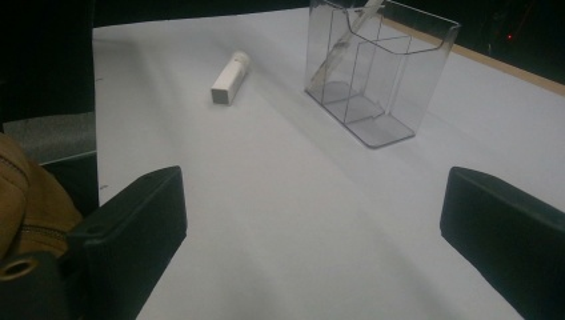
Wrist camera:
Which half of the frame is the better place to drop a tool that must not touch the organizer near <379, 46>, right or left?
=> left
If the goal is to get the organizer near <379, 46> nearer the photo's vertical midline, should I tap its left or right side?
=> right
